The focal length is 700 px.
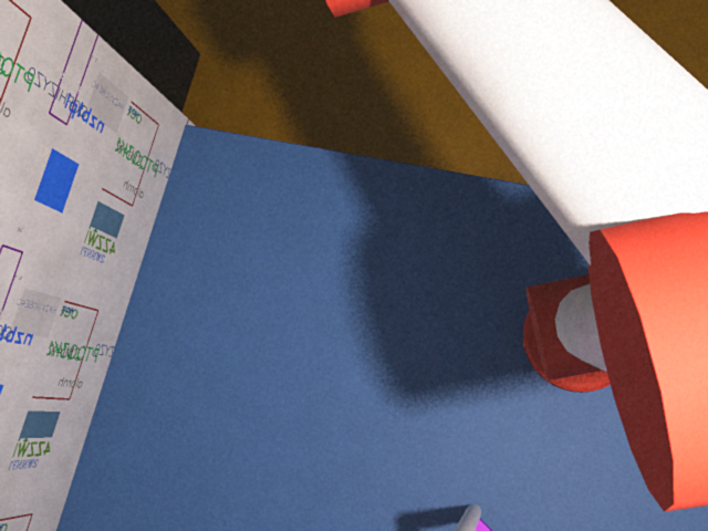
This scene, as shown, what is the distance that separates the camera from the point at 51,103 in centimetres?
80.1

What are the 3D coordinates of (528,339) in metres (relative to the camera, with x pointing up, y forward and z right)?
(-0.091, 0.862, 0.216)

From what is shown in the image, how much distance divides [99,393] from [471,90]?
848 millimetres

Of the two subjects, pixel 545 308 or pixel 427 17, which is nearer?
pixel 427 17

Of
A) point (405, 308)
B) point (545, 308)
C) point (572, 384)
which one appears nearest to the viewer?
point (545, 308)

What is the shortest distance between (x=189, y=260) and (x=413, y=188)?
0.345 meters

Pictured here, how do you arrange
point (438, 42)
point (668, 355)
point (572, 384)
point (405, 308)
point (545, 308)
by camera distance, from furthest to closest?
point (405, 308), point (572, 384), point (545, 308), point (438, 42), point (668, 355)

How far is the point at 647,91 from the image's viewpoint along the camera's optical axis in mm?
265

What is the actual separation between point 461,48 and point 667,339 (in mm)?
181

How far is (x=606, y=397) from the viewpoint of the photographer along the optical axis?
0.860m

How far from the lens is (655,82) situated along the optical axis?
26.9cm

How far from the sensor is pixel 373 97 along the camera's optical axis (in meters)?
1.716

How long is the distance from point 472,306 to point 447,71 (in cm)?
59.9

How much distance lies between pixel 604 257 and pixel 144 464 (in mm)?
869

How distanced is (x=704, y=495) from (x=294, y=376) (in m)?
0.764

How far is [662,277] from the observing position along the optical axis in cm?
21.6

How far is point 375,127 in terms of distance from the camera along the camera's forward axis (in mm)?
1697

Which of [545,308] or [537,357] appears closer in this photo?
[545,308]

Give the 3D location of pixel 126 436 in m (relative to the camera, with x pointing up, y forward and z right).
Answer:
(-0.243, 0.990, -0.324)

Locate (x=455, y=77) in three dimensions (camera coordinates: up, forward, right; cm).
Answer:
(9.3, 34.6, 5.0)

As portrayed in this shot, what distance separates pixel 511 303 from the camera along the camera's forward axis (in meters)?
0.911

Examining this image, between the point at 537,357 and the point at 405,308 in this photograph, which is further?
the point at 405,308

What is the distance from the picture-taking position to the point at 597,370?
2.389ft
